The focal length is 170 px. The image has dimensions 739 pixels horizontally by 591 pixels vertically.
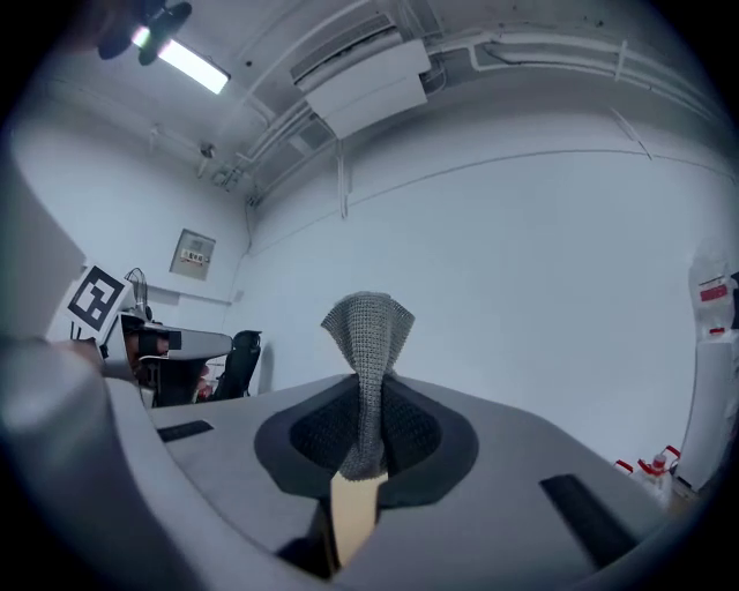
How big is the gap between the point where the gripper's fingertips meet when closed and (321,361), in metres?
1.208

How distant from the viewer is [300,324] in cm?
136.7

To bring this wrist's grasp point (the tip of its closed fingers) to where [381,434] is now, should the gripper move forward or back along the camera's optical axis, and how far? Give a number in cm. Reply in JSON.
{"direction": "back", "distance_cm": 1.8}

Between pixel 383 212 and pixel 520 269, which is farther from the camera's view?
pixel 383 212

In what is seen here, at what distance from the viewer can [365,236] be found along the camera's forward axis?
4.094 feet

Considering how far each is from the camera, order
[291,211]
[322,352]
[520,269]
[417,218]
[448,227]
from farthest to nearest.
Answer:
[291,211] > [322,352] > [417,218] > [448,227] > [520,269]

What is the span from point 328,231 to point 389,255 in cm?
68.5

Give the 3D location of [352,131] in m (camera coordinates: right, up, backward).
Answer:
(-0.172, 1.533, -1.348)

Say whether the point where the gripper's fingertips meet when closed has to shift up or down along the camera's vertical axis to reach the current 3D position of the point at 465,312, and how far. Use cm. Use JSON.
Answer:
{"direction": "down", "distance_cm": 6.0}

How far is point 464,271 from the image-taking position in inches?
33.38

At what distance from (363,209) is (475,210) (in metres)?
0.826

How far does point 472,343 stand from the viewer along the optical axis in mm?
738

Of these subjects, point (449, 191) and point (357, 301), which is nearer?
point (357, 301)

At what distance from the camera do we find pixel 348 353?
0.348 ft

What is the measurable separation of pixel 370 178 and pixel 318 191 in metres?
0.672

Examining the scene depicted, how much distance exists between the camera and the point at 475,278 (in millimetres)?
813

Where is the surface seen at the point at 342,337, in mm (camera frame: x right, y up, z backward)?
(-18, -32, -112)

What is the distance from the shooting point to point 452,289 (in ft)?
2.821

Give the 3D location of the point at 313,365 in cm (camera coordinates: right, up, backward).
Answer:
(-42.1, -56.2, -120.0)

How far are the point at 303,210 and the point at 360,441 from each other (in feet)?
6.818

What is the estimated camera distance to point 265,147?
1.665 m

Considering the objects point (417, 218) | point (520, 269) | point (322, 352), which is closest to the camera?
point (520, 269)

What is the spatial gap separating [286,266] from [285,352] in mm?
851

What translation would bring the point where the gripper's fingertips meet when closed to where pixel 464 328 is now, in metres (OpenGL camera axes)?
(0.462, -0.136, -0.670)

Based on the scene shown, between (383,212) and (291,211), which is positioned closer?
(383,212)

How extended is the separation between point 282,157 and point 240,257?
158.1 centimetres

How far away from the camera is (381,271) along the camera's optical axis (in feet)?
3.613
